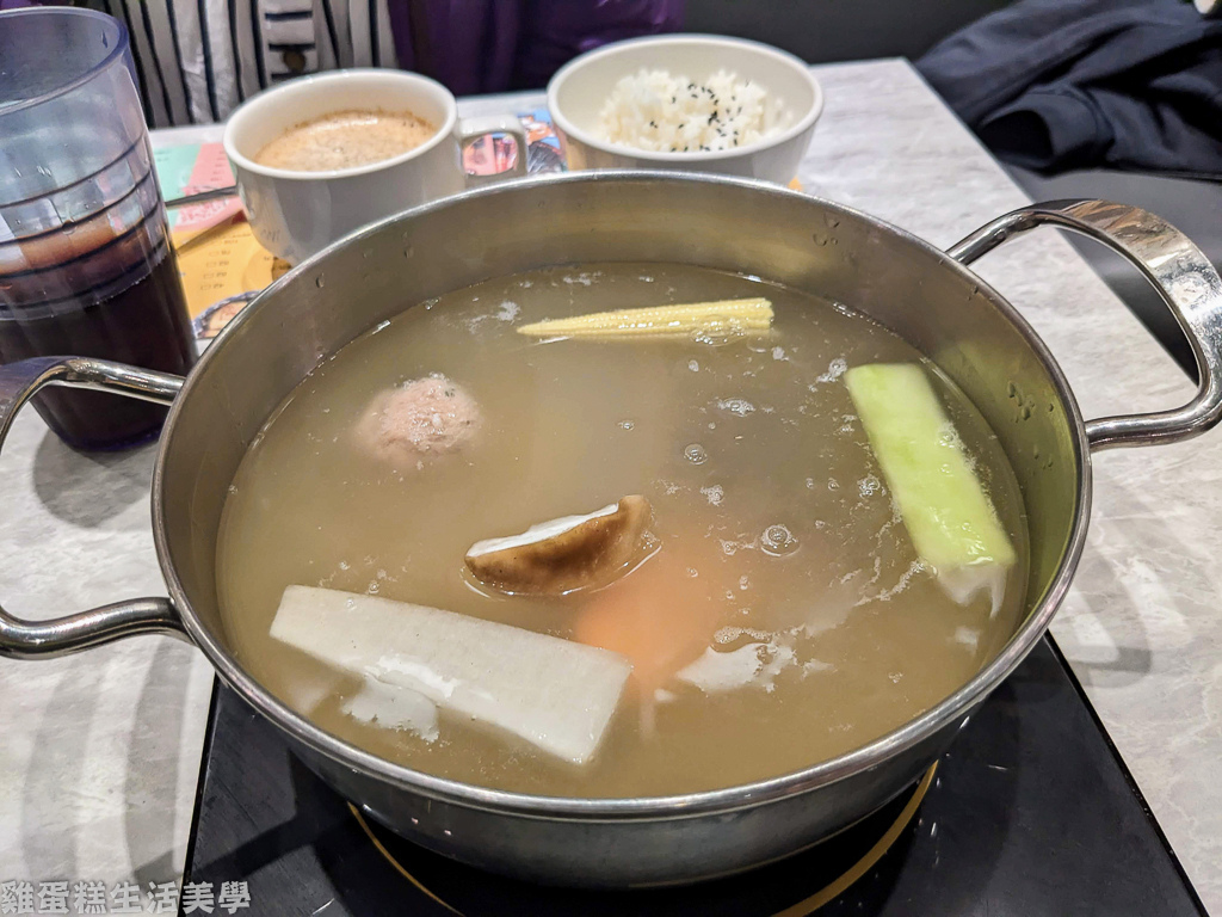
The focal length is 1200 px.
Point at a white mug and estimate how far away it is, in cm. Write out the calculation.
Position in the image: (351, 190)
Opposite edges: (239, 185), (517, 118)
Apparent span = sqrt((517 - 239)^2 + (185 - 118)^2) = 286 px
Real span ≈ 10.5 cm
Distance = focal length * real span / apparent span = 1200 * 10.5 / 286 = 44.1 cm
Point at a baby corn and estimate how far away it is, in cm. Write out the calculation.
Position in the image: (660, 319)
Opposite edges: (518, 332), (770, 312)
Apparent span = sqrt((770 - 518)^2 + (332 - 312)^2) = 253 px
Real span ≈ 8.5 cm
Distance = focal length * real span / apparent span = 1200 * 8.5 / 253 = 40.3 cm
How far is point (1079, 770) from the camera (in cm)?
32.3
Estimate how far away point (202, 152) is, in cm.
53.7
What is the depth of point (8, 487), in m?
0.404
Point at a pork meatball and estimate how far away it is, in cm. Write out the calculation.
Position in the image: (418, 420)
Opposite edges: (357, 437), (477, 405)
Apparent span = sqrt((477 - 357)^2 + (437 - 405)^2) = 124 px
Real span ≈ 3.9 cm
Distance = focal length * real span / apparent span = 1200 * 3.9 / 124 = 37.7 cm
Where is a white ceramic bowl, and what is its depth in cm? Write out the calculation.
Position in the image: (697, 65)
Opposite edges: (548, 99), (821, 106)
Apparent span = sqrt((821 - 548)^2 + (106 - 99)^2) = 273 px
Real span ≈ 11.1 cm
Distance = focal length * real span / apparent span = 1200 * 11.1 / 273 = 48.8 cm
